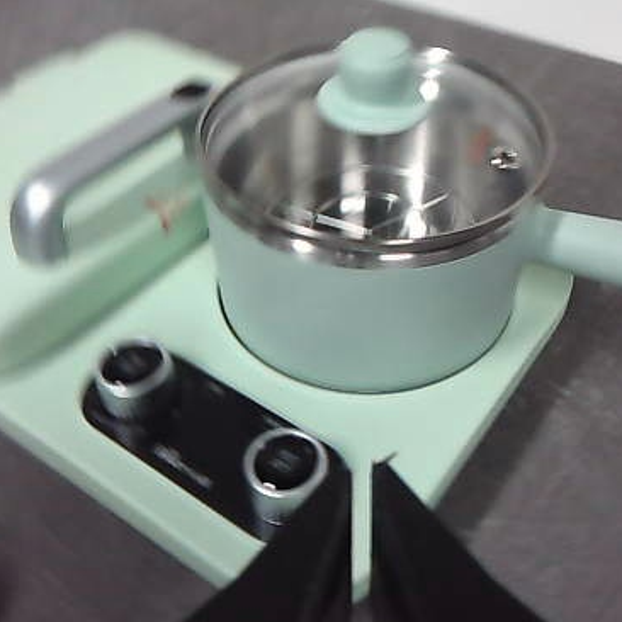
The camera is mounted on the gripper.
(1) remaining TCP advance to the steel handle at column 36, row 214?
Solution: 23.0 centimetres
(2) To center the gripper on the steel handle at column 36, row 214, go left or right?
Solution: left
